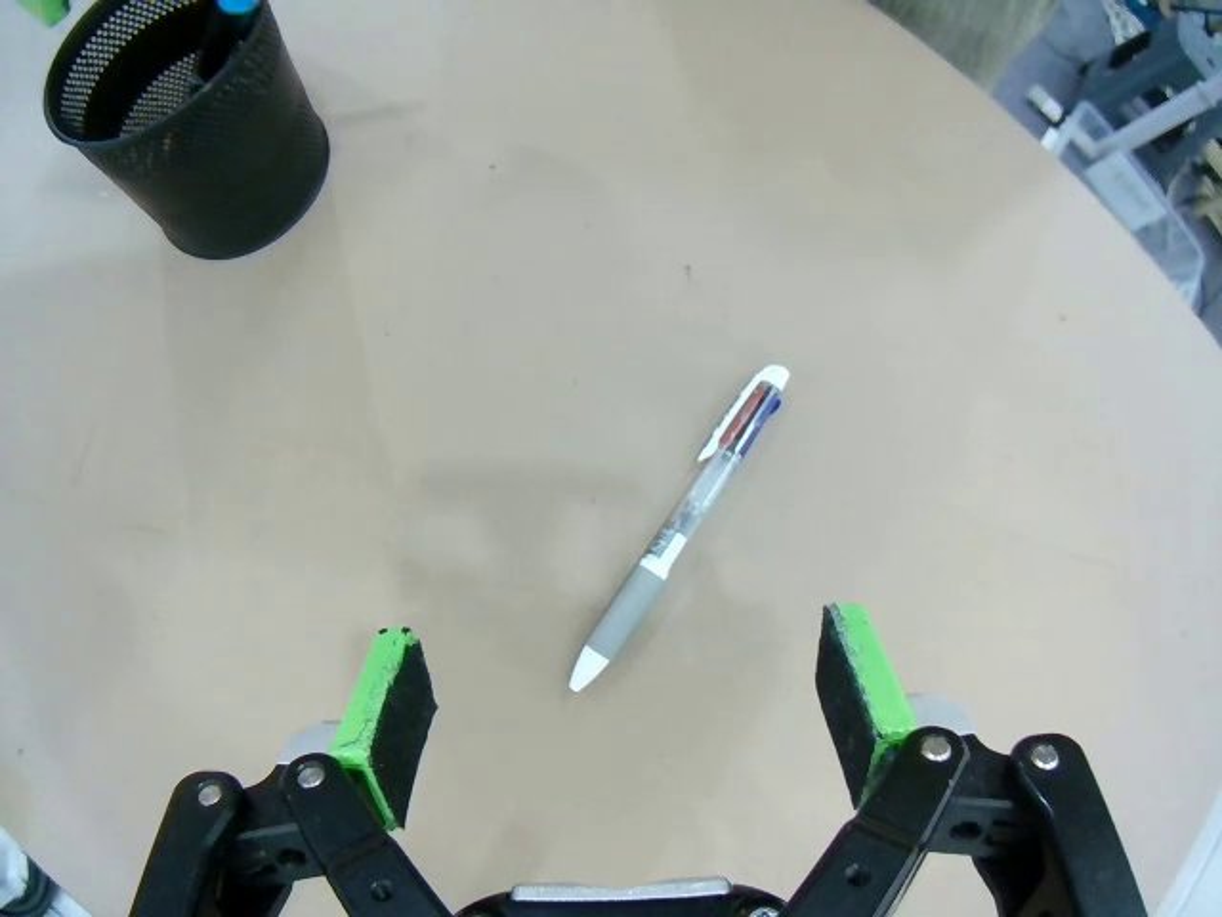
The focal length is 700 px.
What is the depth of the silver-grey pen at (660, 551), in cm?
25.7
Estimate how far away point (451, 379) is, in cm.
24.5
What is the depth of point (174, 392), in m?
0.23
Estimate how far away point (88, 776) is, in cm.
20.9
